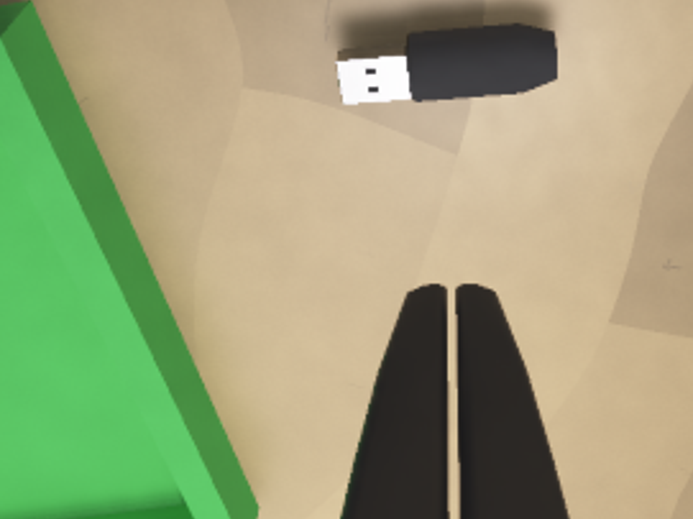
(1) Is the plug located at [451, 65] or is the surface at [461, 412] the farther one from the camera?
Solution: plug located at [451, 65]
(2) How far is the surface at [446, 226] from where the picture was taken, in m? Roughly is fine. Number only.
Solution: 0.20
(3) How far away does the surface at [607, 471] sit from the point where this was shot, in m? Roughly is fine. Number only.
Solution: 0.24
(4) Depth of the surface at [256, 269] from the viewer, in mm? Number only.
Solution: 207
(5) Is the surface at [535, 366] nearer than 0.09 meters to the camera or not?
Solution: no
